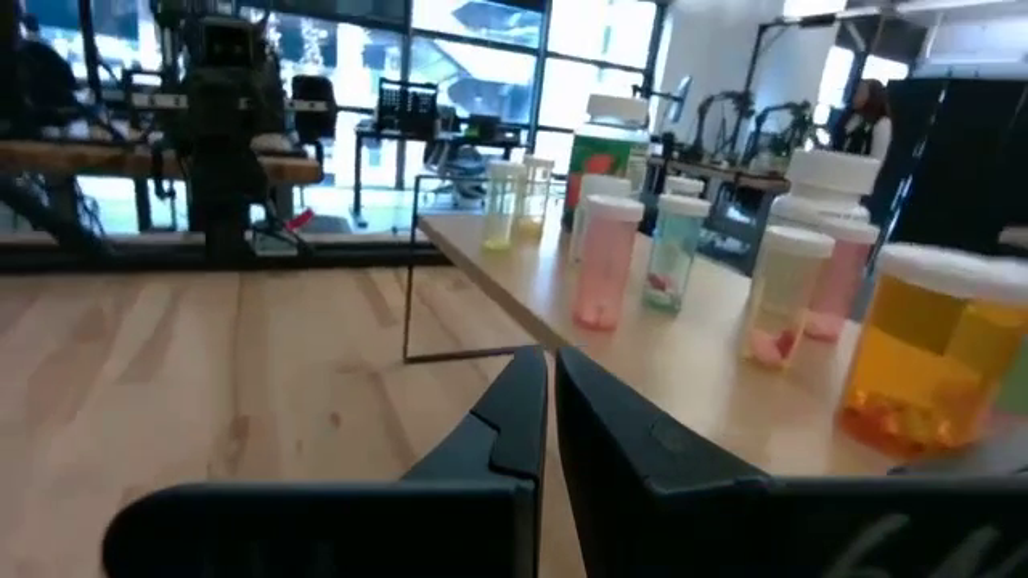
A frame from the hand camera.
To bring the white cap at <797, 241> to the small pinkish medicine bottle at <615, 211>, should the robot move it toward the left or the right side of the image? left
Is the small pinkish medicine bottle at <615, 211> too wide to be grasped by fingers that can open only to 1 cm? yes
